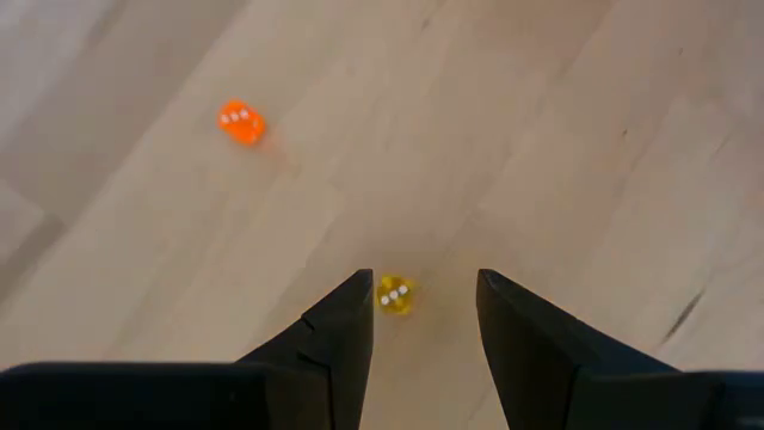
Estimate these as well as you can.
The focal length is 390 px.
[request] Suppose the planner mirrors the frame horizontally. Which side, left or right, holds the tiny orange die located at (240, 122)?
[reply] Right
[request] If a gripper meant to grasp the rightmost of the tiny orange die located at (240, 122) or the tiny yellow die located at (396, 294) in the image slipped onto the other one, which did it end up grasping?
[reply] The tiny orange die
